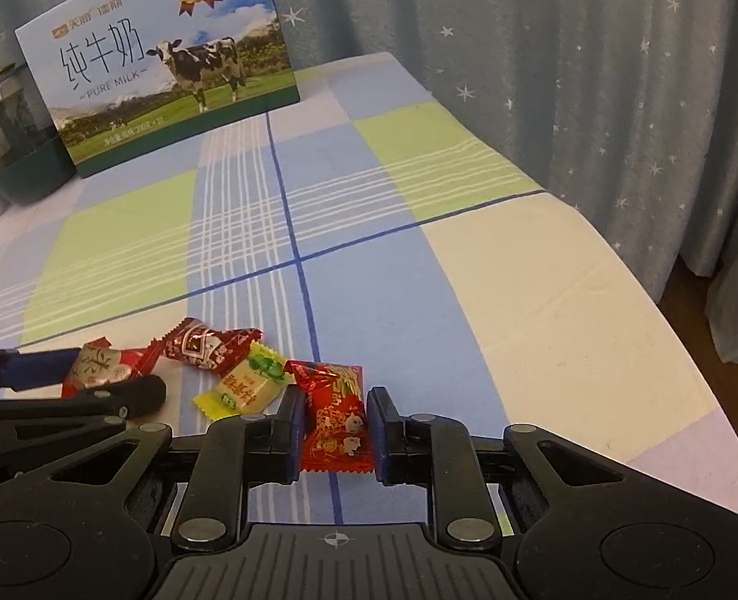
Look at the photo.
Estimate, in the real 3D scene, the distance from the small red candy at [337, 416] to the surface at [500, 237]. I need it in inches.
Around 6.6in, point to point.
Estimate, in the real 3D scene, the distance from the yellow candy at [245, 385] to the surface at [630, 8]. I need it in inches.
Around 36.5in, point to point.
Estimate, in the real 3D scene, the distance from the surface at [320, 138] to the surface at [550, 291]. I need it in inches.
Around 9.9in, point to point.
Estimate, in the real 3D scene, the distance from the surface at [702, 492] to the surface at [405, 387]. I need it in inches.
Around 5.6in, point to point.
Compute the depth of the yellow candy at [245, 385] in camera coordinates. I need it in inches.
Approximately 8.0in.
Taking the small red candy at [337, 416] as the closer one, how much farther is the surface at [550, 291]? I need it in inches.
Close to 3.5in.
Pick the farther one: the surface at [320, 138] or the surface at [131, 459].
The surface at [320, 138] is further away.
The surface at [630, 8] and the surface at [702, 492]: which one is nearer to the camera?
It looks like the surface at [702, 492] is nearer.
